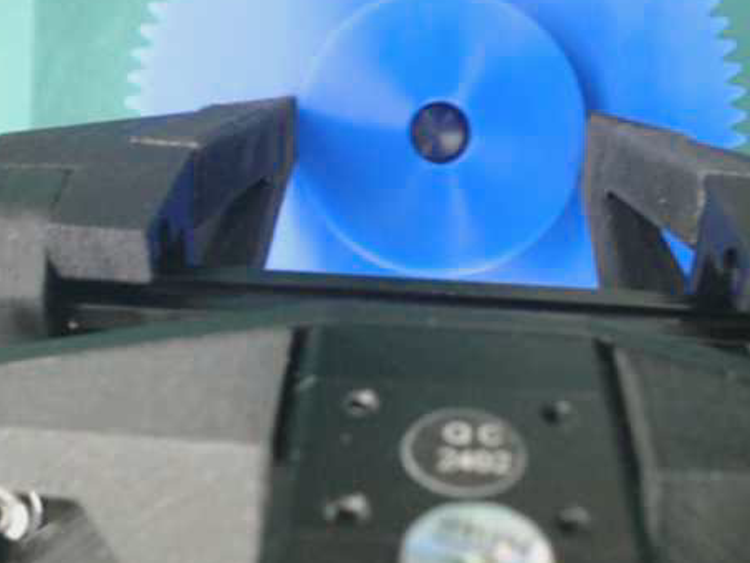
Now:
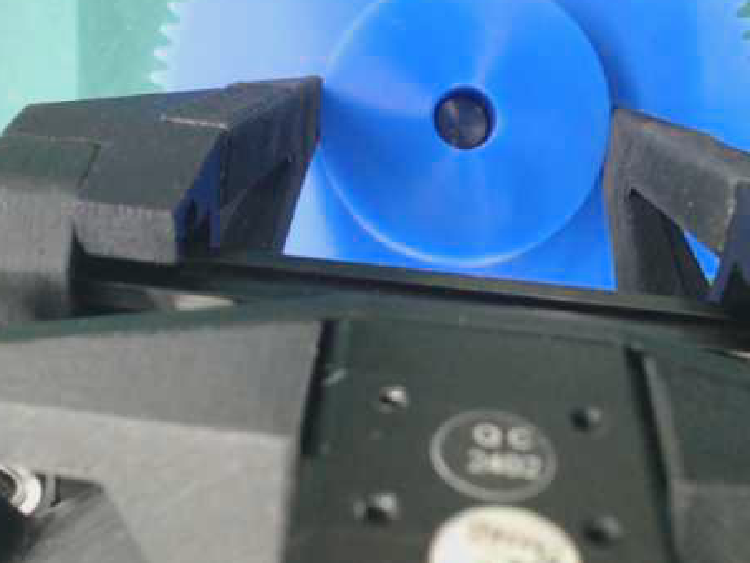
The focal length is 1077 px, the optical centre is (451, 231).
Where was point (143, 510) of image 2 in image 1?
moved
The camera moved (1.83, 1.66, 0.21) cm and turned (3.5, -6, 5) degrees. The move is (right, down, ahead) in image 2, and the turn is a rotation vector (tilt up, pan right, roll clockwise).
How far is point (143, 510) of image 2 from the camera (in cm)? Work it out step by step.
In image 1: it moved, so can't triangulate
Estimated depth ~ 8.8 cm
